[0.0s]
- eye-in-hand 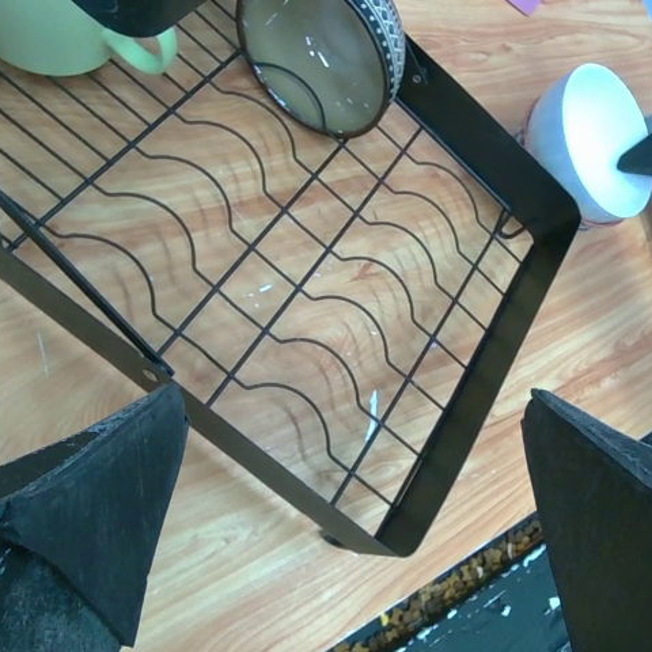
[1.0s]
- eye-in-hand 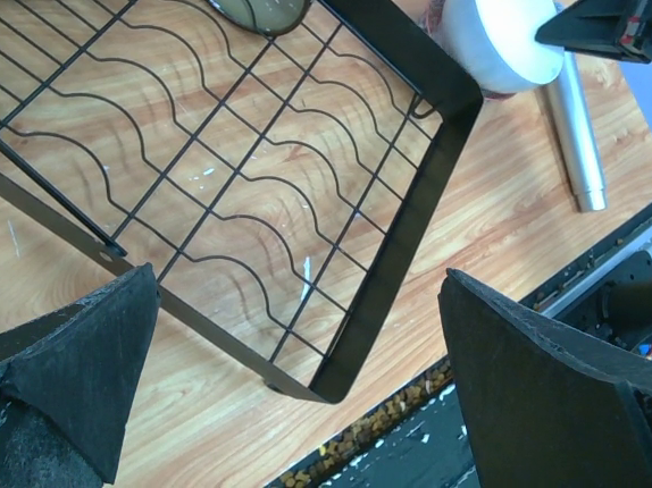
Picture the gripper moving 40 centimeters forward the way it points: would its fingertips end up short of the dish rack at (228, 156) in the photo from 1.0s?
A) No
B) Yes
A
